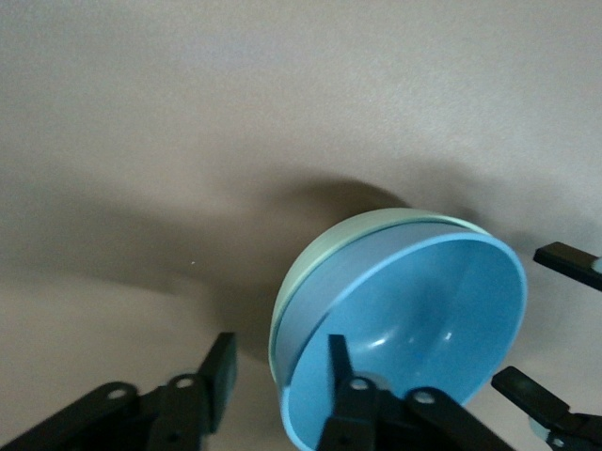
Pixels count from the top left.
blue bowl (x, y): (423, 319)
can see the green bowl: True
